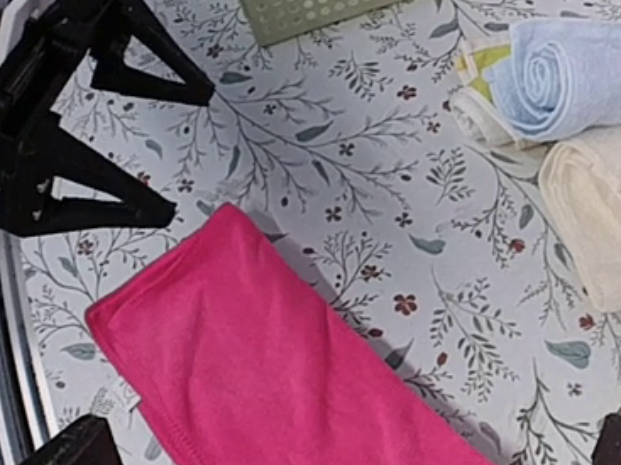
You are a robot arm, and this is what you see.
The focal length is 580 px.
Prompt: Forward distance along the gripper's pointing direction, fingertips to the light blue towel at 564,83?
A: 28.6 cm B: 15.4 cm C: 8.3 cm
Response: A

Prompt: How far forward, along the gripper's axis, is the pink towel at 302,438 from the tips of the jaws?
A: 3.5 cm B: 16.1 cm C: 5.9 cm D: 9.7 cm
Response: B

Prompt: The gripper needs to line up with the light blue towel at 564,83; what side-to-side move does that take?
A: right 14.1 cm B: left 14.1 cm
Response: A

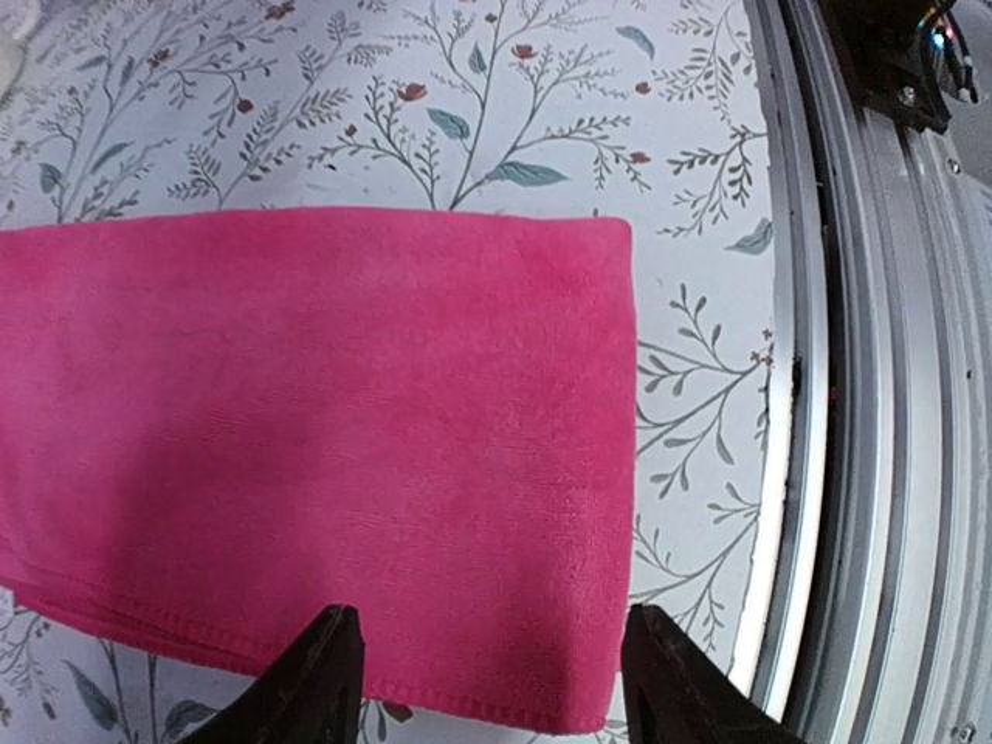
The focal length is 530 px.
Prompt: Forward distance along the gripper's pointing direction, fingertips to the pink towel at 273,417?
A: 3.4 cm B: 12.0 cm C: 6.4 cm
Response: C

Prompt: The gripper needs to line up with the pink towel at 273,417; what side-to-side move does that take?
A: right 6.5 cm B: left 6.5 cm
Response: B

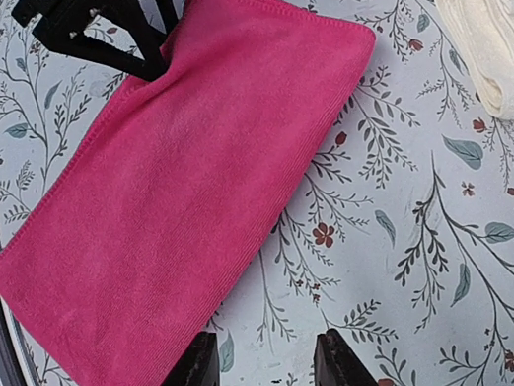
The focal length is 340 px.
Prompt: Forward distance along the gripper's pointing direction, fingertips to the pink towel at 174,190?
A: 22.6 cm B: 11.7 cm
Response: B

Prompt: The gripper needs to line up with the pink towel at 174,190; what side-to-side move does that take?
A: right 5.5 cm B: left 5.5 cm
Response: B

